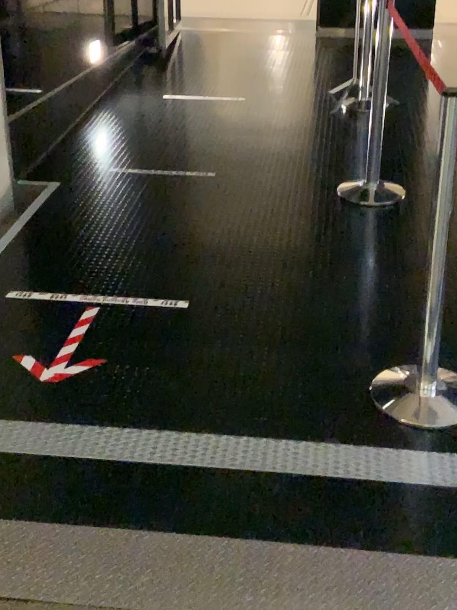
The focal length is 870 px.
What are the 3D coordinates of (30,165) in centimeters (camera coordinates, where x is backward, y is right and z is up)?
(-497, -114, 80)

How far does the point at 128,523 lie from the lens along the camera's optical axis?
7.68 ft

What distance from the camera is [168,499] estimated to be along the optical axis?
2.43m

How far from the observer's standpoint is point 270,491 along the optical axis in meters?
2.46

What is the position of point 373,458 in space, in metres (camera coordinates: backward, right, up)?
(-2.55, 0.42, -0.45)

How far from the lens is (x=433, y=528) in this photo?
2314mm

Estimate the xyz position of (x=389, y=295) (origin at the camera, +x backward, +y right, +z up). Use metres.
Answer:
(-3.44, 0.64, 0.04)

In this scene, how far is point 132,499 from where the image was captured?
242 cm

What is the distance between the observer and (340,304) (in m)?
3.40

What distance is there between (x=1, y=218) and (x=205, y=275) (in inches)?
55.6

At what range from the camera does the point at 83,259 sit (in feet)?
12.7

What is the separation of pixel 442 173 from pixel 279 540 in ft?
3.65

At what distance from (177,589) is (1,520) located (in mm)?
533

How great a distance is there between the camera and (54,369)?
3.00 meters

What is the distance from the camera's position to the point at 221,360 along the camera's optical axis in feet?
10.0
